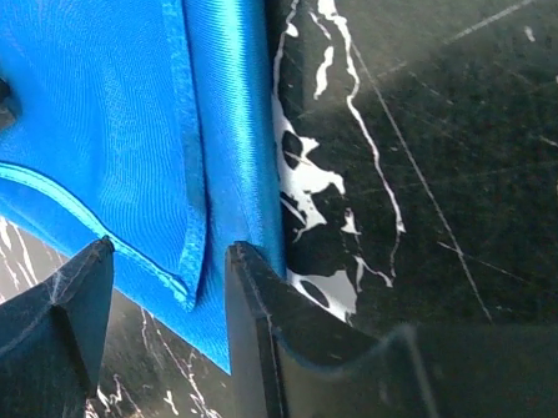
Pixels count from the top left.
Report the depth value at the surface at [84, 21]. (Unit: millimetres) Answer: Maybe 156 mm.
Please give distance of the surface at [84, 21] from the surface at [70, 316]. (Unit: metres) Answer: Looks like 0.102 m.
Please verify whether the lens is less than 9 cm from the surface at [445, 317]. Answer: no
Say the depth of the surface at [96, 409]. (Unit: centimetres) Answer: Roughly 37.2 cm from the viewpoint.
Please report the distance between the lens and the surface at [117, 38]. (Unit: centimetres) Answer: Roughly 14.8 cm.
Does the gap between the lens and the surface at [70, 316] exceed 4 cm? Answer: yes
